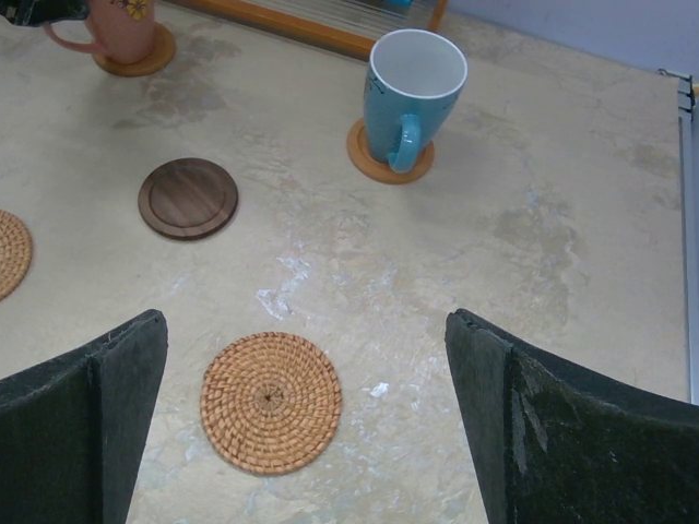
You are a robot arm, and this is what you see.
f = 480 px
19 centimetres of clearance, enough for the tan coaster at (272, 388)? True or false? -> True.
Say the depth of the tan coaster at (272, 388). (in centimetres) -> About 36.3 centimetres.
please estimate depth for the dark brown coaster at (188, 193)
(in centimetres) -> About 43.6 centimetres.
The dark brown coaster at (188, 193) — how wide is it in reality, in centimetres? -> About 9.0 centimetres.
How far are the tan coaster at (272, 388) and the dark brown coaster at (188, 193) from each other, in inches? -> About 7.7 inches.
